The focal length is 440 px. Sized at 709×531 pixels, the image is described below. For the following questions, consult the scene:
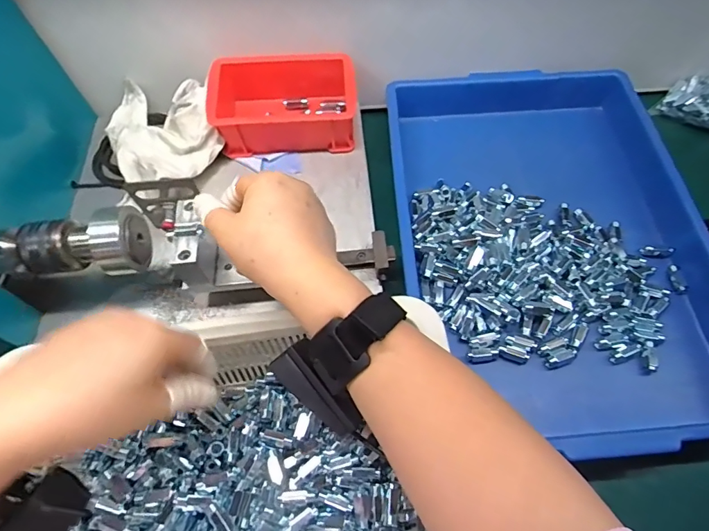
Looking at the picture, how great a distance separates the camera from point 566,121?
52.4cm

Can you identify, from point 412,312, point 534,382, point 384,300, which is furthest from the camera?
point 534,382

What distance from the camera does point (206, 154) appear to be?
481 mm

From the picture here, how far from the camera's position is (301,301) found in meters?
0.27

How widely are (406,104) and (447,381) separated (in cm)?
39.9

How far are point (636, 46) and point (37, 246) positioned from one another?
64.0 centimetres

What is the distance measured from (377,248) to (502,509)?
0.26m

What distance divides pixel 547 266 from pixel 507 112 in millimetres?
226

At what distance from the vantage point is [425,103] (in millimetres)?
542

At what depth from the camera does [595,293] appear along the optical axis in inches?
15.54

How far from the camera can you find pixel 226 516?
0.32m

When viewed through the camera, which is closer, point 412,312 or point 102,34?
point 412,312

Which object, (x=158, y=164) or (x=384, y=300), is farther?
(x=158, y=164)

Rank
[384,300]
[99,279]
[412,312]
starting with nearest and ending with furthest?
[384,300]
[412,312]
[99,279]

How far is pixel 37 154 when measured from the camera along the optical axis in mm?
522

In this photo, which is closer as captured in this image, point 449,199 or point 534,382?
point 534,382

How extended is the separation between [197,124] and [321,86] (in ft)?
0.47

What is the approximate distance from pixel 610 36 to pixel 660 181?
0.19 metres

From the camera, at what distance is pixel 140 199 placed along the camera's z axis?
0.43 metres

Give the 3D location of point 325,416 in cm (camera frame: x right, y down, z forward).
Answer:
(-1.9, 10.2, 29.3)

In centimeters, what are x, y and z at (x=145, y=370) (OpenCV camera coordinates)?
(-11.6, 5.9, 25.6)

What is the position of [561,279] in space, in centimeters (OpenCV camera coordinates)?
(20.4, 1.4, 41.6)

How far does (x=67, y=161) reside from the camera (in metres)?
0.53
